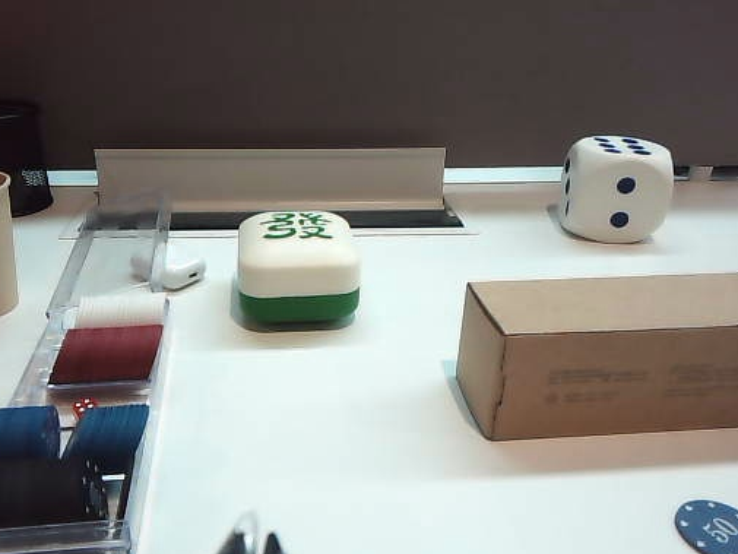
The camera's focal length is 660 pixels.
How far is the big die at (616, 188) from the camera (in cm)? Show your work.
True size ≈ 10.2 cm
Edges: (610, 242), (622, 136)
Size in the image = sqrt((622 - 610)^2 + (242 - 136)^2) = 107 px
Depth = focal length * true size / size in the image = 660 * 10.2 / 107 = 62.9 cm
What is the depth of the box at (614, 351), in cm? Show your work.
True size ≈ 8.8 cm
Edges: (612, 278), (617, 432)
Size in the image = sqrt((617 - 612)^2 + (432 - 278)^2) = 154 px
Depth = focal length * true size / size in the image = 660 * 8.8 / 154 = 37.7 cm
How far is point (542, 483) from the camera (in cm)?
33.7
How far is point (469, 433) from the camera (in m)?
0.37
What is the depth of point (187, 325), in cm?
47.5
